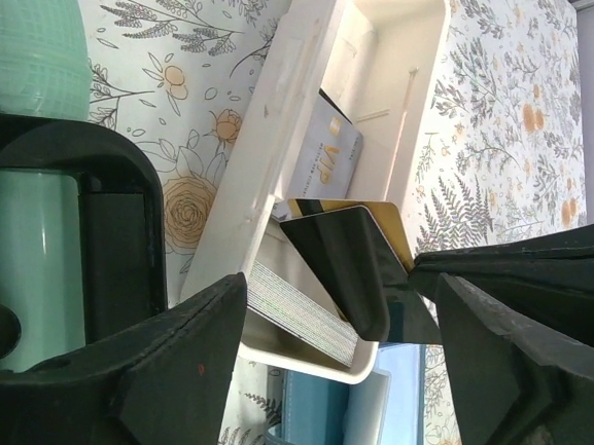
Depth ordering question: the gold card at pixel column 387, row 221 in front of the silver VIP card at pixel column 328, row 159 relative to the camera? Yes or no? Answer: yes
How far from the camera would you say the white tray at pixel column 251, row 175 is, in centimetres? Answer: It's about 22.3 centimetres away.
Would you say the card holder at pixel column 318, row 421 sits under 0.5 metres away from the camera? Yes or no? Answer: yes
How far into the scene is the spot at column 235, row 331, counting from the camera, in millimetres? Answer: Maybe 137 millimetres.
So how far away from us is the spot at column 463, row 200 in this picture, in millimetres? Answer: It's roughly 429 millimetres from the lens.
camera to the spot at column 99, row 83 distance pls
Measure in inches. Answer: I'd estimate 8.5 inches.
